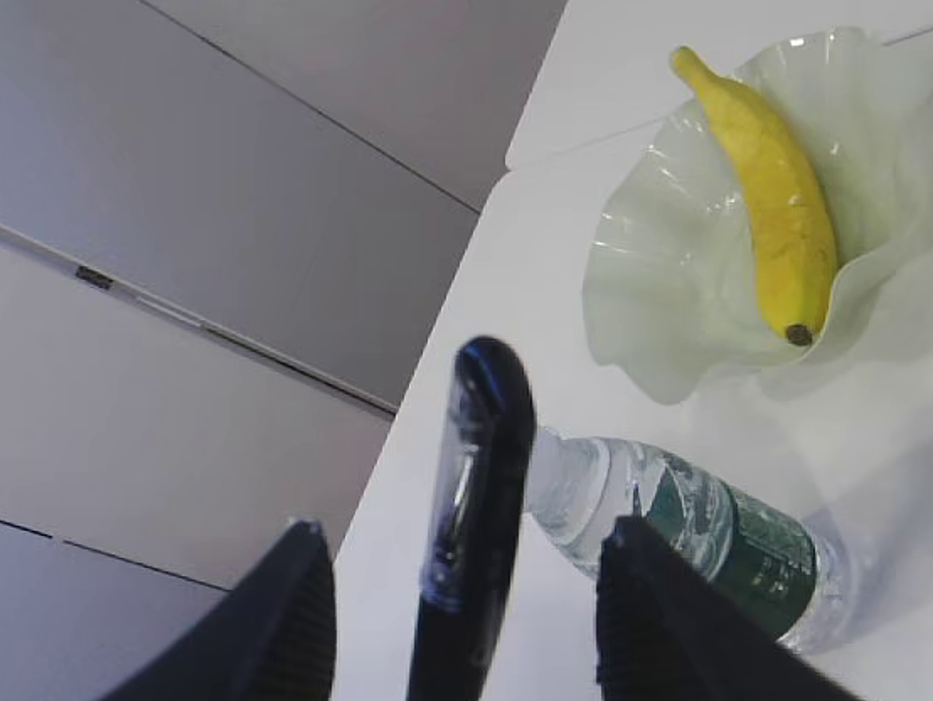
(1) Report the distance the banana located at (768,184) lies ahead of the fingertips along the gripper's heading. Measure in cm. Return JSON.
Solution: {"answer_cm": 36.7}
(2) Are the gripper fingertips closer than 28 centimeters to the pale wavy plate located at (650,319)? Return JSON.
Solution: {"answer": false}
(3) The banana located at (768,184) on the left side of the tool? Return JSON.
Solution: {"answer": false}
